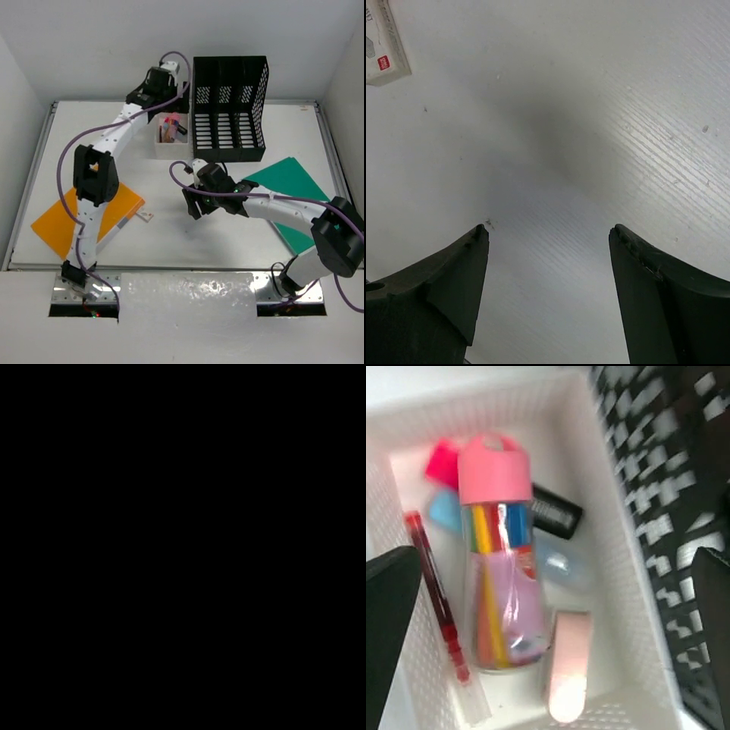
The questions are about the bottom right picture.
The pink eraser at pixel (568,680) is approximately 0.022 m in width.
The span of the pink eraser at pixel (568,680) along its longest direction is 0.064 m.
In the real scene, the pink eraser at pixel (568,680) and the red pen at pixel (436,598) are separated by 0.100 m, point to point.
